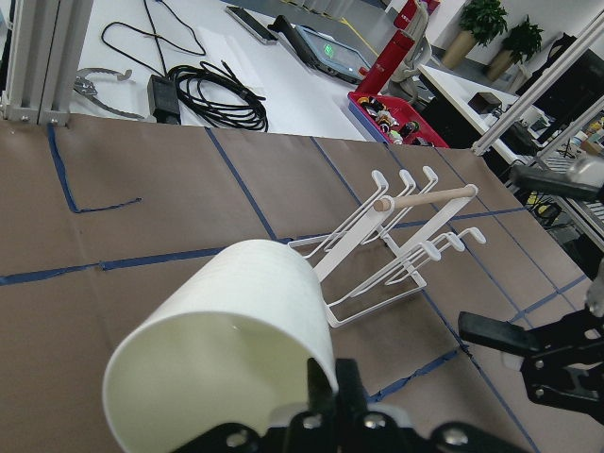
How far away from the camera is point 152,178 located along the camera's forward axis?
1.865 feet

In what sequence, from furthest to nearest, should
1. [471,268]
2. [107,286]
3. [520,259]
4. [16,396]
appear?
[520,259], [471,268], [107,286], [16,396]

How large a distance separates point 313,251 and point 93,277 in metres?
0.288

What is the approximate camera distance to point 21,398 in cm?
33.8

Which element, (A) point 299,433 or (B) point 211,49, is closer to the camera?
(A) point 299,433

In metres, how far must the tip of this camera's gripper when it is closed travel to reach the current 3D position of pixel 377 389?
0.407

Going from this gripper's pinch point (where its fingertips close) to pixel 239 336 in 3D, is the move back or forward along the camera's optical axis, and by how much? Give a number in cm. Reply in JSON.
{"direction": "forward", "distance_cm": 4.2}

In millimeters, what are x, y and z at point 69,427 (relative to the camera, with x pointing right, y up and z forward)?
(-185, -157, 343)

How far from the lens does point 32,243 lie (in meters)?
0.427

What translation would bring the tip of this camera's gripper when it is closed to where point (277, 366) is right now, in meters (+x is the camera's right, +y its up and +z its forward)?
(-0.024, -0.004, 0.034)

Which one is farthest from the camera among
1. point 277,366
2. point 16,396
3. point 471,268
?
point 471,268

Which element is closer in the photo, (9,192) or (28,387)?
(28,387)

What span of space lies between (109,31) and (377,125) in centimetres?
68.8

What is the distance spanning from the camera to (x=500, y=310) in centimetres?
81.4

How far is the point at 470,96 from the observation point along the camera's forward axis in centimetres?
217.4

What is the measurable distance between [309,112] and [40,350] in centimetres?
87.8

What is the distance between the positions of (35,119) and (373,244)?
1.669ft

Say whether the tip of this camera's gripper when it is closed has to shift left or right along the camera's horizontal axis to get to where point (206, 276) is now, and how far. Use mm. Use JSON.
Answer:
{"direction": "left", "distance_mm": 50}

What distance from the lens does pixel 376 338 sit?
59.1cm

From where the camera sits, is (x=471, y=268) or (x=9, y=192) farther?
(x=471, y=268)

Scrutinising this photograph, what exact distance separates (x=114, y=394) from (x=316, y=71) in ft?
4.220

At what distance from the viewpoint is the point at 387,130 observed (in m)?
1.217

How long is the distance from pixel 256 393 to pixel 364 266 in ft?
1.648

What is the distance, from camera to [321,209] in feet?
2.369

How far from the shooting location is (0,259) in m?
0.400

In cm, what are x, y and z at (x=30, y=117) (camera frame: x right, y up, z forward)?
(-31.7, 12.9, 50.5)

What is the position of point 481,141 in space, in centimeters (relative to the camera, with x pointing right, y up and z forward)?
(53.2, 26.2, 131.2)
